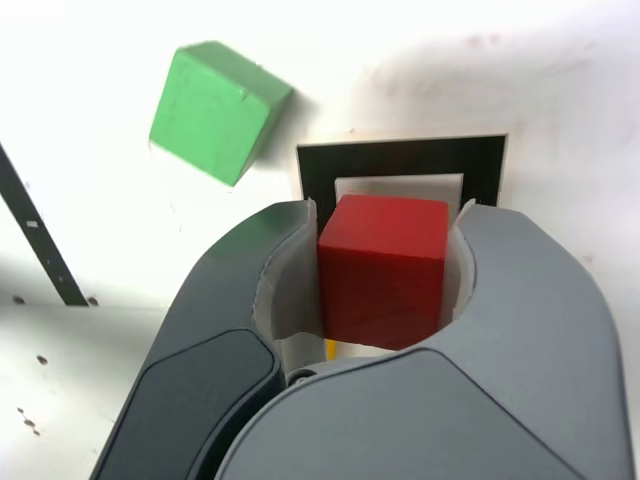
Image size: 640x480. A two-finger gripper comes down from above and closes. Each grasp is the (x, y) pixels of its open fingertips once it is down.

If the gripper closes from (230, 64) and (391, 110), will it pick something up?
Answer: No

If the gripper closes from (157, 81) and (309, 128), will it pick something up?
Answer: Yes

